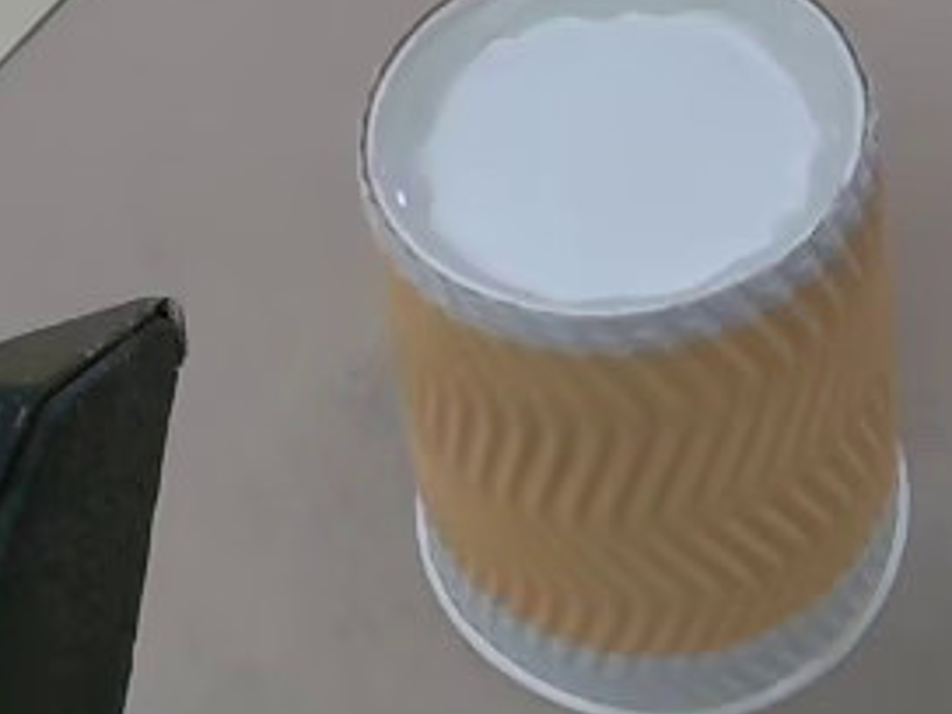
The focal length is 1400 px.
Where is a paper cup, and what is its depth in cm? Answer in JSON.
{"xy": [624, 204], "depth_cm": 14.4}
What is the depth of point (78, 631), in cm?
7.8
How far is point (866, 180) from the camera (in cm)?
14.2
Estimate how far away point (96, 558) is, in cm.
8.3
